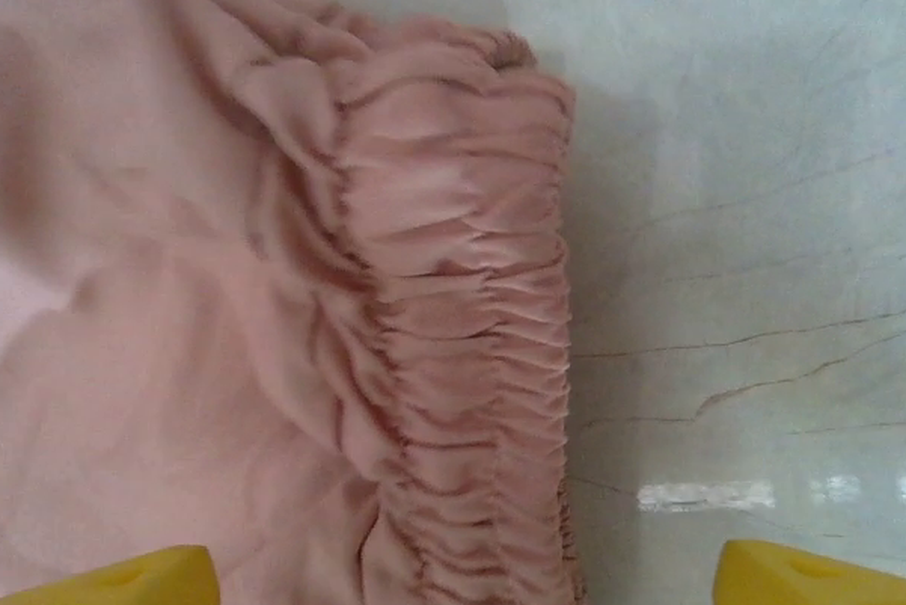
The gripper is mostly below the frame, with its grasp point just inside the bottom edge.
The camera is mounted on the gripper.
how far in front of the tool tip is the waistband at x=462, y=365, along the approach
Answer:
Still 0.6 inches.
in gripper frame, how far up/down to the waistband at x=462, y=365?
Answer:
You'd move 1.1 inches up.
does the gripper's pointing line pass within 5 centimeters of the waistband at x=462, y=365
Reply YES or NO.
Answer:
YES.
